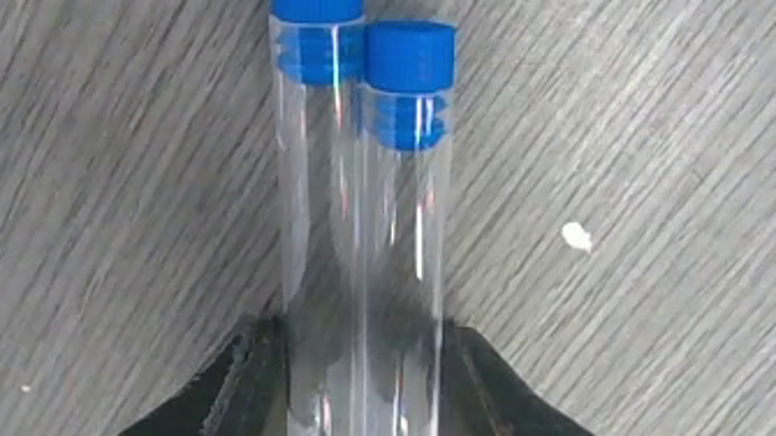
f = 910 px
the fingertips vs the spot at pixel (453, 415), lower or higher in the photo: higher
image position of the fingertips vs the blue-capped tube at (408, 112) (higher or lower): lower
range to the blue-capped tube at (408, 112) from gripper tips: 40 millimeters
